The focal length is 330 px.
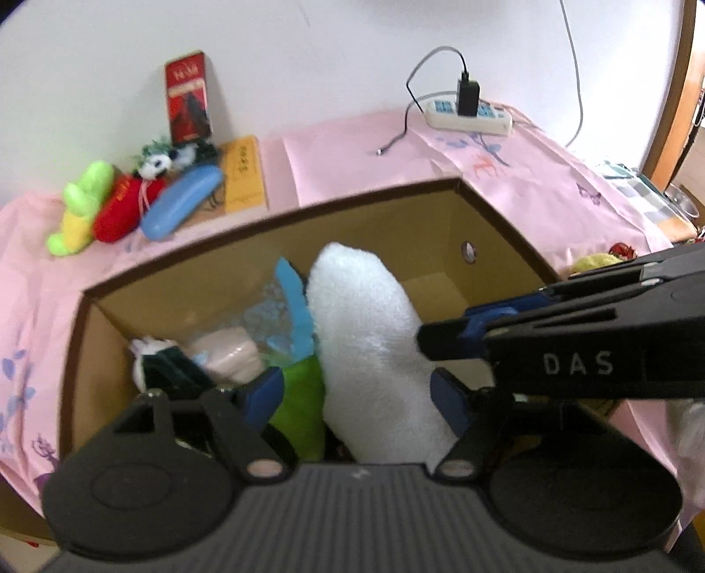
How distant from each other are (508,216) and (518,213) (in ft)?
0.07

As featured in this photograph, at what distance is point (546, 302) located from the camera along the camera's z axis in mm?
136

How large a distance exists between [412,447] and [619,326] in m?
0.11

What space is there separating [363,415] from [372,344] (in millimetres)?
36

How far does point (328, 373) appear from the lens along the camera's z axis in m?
0.17

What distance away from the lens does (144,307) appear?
0.22 m

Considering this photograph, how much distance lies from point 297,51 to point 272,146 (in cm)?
18.2

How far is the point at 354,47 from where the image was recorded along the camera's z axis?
1.540 ft

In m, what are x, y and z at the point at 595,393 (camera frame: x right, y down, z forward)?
(0.055, 0.024, 0.062)

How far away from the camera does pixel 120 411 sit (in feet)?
0.60

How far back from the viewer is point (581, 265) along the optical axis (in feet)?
0.94

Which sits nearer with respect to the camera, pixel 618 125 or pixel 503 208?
pixel 503 208

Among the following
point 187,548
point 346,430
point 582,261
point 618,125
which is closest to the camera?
point 187,548

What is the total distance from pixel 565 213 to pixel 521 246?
0.27m

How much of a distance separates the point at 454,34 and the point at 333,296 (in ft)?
2.07

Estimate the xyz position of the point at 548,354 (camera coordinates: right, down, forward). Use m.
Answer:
(0.046, 0.015, 0.072)

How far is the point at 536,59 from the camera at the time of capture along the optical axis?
55.7 cm

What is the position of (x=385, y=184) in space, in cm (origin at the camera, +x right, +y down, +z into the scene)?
(2.8, -14.7, 42.8)

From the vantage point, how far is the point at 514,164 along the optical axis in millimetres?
467

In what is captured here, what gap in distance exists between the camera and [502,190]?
0.41m

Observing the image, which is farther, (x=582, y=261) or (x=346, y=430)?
(x=582, y=261)

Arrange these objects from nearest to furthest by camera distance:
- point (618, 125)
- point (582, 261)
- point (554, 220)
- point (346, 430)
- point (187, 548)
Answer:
1. point (187, 548)
2. point (346, 430)
3. point (582, 261)
4. point (554, 220)
5. point (618, 125)

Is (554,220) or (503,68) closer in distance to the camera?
(554,220)
